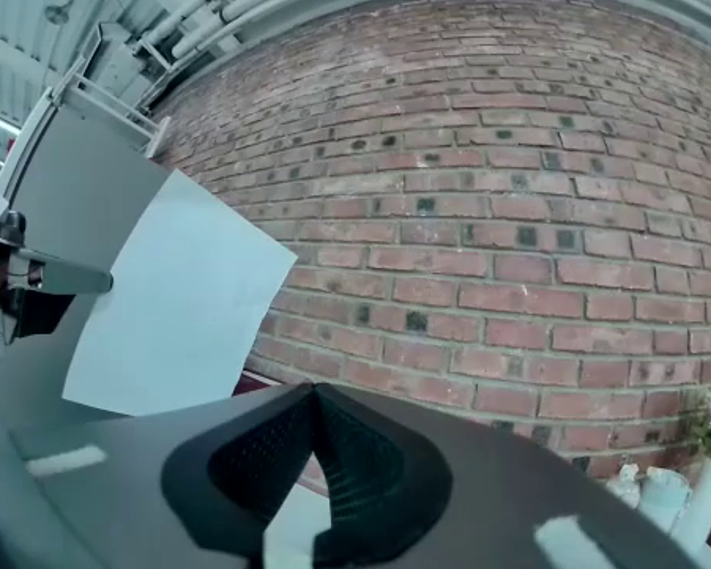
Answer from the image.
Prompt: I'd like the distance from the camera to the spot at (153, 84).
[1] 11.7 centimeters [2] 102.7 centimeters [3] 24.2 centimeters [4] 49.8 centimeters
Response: 2

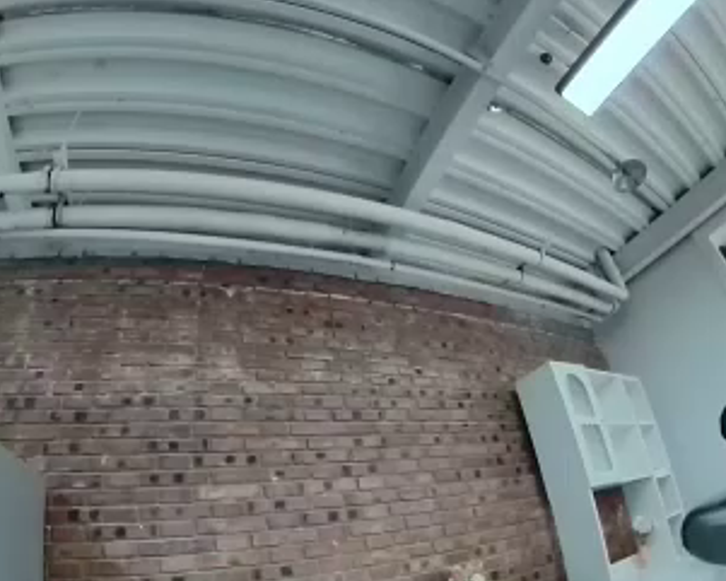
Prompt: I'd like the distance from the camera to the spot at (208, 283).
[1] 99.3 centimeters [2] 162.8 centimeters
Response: 2

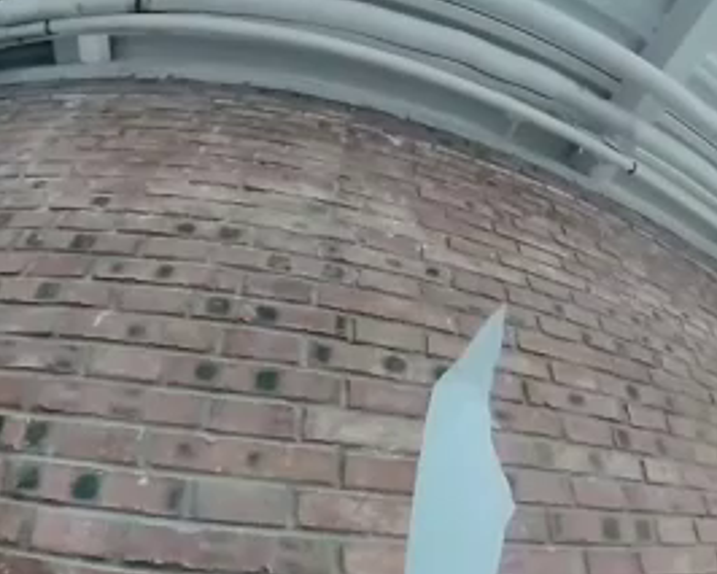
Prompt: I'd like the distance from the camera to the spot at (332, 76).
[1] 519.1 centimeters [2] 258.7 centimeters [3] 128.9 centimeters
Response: 3

